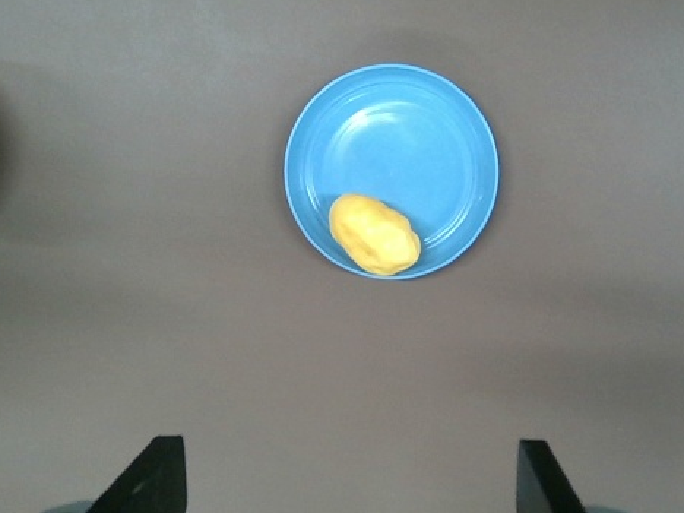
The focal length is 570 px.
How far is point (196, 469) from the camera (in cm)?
61.5
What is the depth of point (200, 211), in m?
0.567
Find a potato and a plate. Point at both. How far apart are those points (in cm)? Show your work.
Potato: at (379, 237), depth ~ 50.6 cm
Plate: at (392, 133), depth ~ 53.4 cm
Offset in the image plane ~ 9.9 cm
Depth offset = 53.4 - 50.6 = 2.8 cm
Total distance = sqrt(offset in the image plane**2 + depth offset**2) = sqrt(9.9**2 + 2.8**2) = 10.3 cm
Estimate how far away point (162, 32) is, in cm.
53.9
